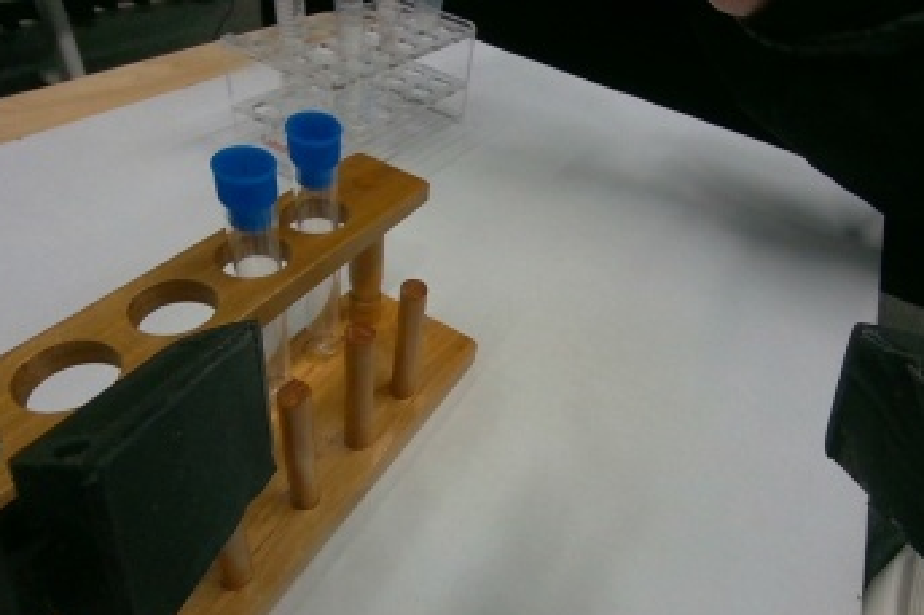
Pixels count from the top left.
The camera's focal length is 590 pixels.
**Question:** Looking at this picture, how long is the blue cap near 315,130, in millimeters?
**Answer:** Around 23 millimeters, longest side.

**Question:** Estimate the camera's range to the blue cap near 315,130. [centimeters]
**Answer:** The depth is 17.3 centimeters.

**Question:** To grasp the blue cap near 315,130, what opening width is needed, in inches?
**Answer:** Something like 0.5 inches.

